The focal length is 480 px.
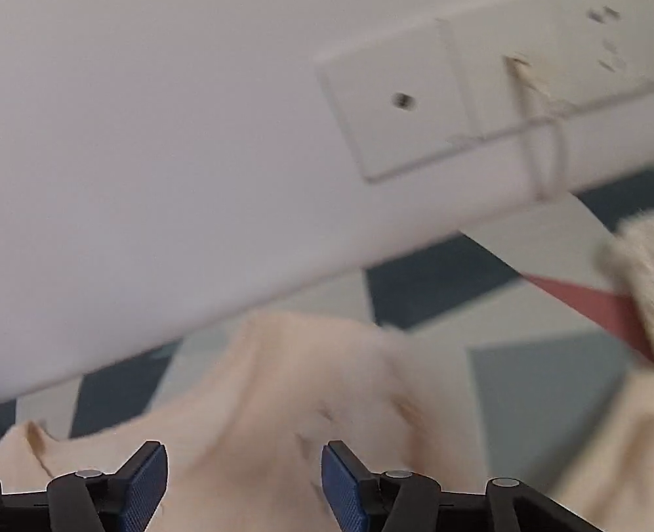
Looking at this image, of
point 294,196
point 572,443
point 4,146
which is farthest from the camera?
point 294,196

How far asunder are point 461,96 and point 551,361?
0.172 metres

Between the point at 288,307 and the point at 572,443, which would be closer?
the point at 572,443

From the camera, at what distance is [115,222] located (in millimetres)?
309

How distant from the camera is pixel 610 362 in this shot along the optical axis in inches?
9.36

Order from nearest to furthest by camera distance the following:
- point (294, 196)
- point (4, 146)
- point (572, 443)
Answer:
point (572, 443)
point (4, 146)
point (294, 196)

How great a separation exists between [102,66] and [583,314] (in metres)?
0.314

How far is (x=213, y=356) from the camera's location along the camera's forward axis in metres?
0.349

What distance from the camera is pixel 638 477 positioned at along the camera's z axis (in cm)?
18.7

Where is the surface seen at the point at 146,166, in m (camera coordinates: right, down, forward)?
(-0.111, -0.065, 0.291)

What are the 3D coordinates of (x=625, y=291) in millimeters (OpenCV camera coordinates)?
(187, 9, 265)

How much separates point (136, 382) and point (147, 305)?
2.48 inches

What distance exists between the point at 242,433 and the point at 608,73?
1.143 ft

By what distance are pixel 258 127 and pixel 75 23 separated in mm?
129

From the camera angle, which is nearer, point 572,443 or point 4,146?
point 572,443

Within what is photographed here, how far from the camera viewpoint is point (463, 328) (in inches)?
11.52

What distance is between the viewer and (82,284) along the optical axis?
1.092 ft

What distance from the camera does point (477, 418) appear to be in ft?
0.804

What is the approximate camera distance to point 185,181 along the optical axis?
30.5cm

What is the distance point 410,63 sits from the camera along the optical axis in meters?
0.288

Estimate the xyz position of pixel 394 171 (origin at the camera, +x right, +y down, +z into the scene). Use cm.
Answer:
(4.7, -6.5, 33.2)

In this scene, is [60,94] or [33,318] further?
[33,318]

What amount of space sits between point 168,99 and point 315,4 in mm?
103
